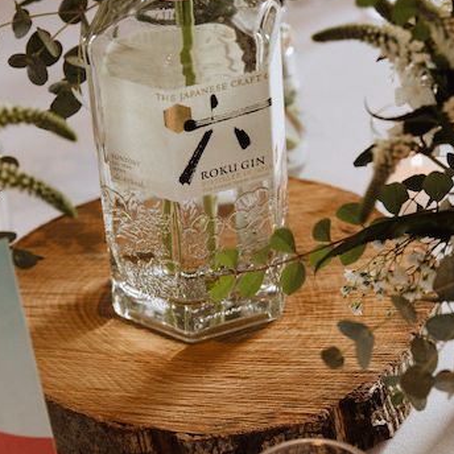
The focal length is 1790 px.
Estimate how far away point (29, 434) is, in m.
0.799
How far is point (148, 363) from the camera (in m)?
0.961
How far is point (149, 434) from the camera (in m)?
0.905
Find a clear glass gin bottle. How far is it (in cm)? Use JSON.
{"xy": [189, 141], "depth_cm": 91.9}
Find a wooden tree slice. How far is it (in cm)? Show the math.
Position in the image: (195, 386)
Edges: (37, 356), (399, 367)
Size in the image = √((399 - 37)² + (367 - 356)²) = 362 px
Physical size ≈ 19.0 cm
Depth = focal length × physical size / size in the image = 1790 × 19.0 / 362 = 94.0 cm
